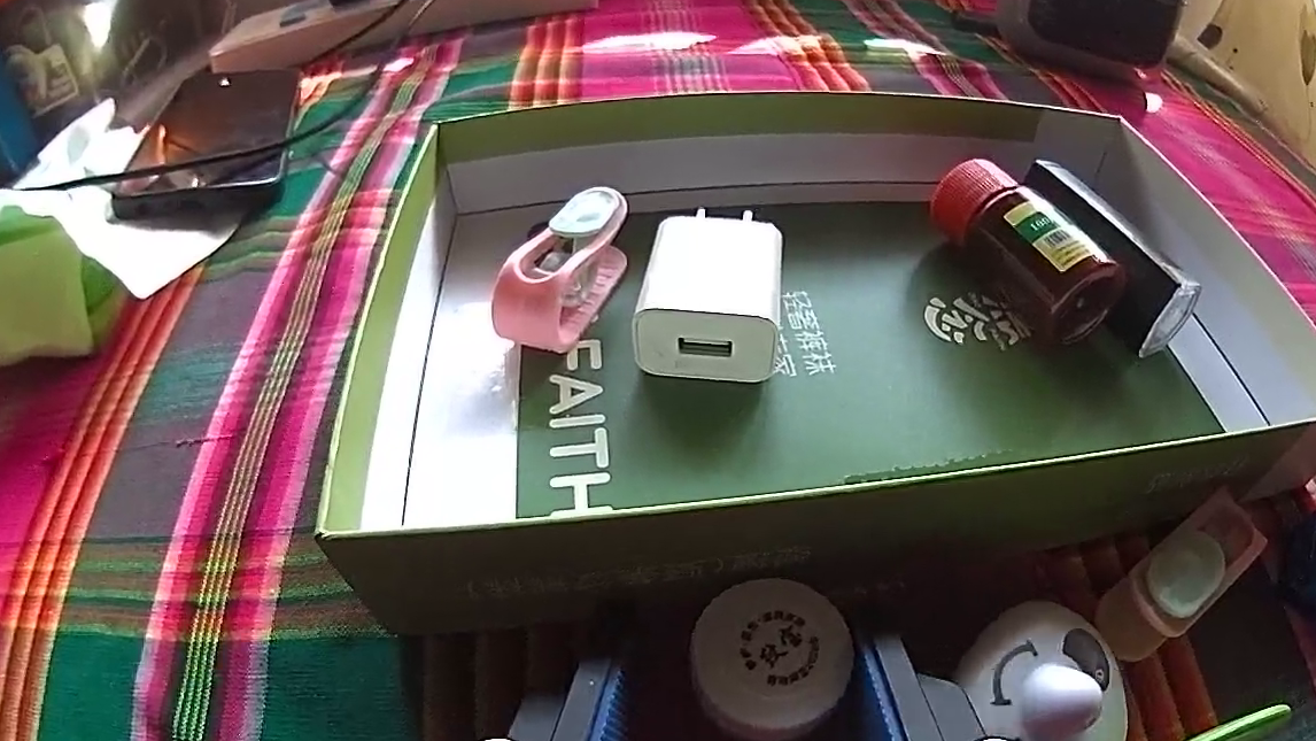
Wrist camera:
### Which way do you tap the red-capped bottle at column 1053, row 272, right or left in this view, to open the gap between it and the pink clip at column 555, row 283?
right

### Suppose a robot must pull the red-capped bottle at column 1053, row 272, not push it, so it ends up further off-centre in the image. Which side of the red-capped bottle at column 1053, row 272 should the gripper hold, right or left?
right

